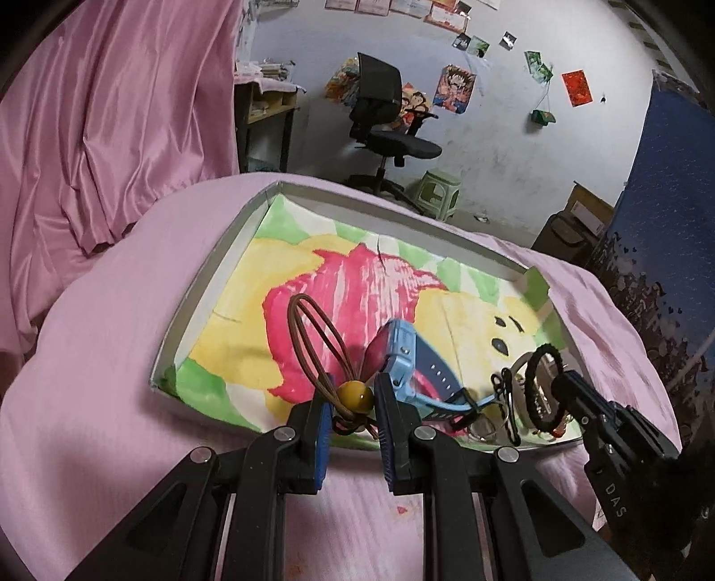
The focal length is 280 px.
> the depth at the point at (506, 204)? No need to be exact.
196 cm
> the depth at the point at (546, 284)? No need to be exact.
29 cm
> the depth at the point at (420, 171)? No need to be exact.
180 cm
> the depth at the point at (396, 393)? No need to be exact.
13 cm
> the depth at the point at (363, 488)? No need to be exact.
12 cm
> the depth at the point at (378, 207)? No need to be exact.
29 cm
